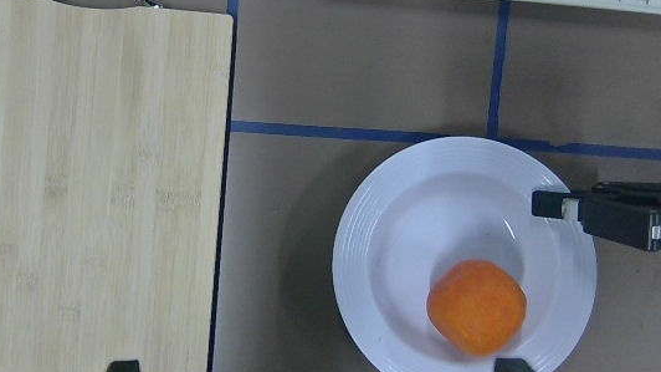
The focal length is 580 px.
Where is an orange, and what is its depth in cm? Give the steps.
Location: (477, 301)
Endpoints: (445, 274), (510, 339)
Span in pixels = √((510 − 445)² + (339 − 274)²) = 92 px
Physical span ≈ 7.4 cm
Depth = focal length × physical span ÷ span in pixels = 580 × 7.4 ÷ 92 = 46.7 cm
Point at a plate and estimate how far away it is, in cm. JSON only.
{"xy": [446, 202], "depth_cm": 51.3}
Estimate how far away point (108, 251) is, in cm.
49.6
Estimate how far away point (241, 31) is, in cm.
50.3
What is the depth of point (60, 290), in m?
0.50
